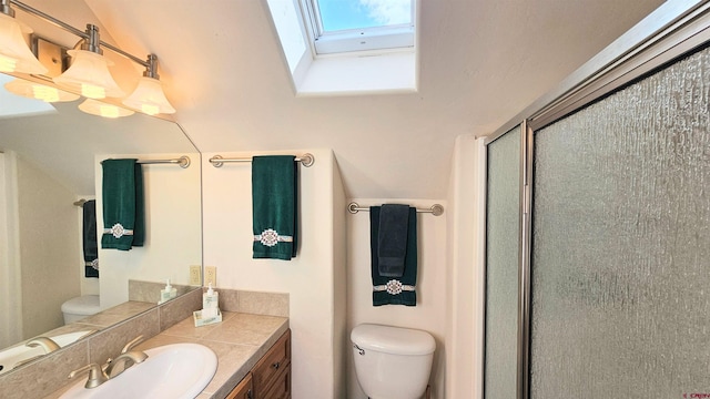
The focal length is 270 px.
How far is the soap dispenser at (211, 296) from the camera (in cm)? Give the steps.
Edges: (209, 283), (209, 309)
Physical size ~ 14.8 cm
Apparent size = 309 - 283 = 26 px
Distance from the camera = focal length * physical size / apparent size = 270 * 14.8 / 26 = 153.7 cm
